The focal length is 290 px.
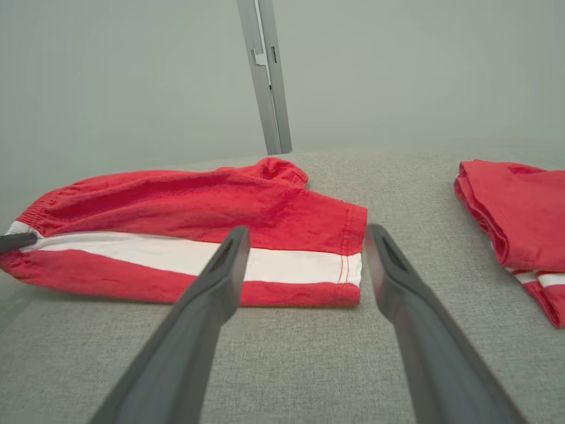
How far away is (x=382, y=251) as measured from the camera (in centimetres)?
9.1

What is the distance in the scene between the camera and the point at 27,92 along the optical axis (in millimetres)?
778

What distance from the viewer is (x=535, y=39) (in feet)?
1.916

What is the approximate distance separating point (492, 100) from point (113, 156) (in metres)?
1.021

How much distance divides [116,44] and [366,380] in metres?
0.846

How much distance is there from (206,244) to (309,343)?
130 mm

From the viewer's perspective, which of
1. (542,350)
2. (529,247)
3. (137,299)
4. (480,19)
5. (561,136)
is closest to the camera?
(542,350)

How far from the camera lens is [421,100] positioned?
2.261 feet

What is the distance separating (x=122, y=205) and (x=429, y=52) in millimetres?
692

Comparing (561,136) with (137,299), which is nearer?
(137,299)

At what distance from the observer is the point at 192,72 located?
0.709m

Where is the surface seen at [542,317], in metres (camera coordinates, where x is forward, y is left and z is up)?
(0.185, -0.177, -0.072)

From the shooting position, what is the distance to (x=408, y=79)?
66.8 centimetres

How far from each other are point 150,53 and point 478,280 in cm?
79.3

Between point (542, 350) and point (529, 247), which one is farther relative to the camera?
point (529, 247)

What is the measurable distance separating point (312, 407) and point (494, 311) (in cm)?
14.0

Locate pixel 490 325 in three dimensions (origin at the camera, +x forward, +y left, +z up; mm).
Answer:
(187, -141, -77)

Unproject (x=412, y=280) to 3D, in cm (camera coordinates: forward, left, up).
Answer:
(7.9, -3.6, -1.9)

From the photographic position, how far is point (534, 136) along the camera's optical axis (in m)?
0.697

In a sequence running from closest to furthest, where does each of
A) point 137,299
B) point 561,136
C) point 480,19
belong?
1. point 137,299
2. point 480,19
3. point 561,136

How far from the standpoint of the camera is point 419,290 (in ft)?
0.249

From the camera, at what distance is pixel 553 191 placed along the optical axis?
0.251 m
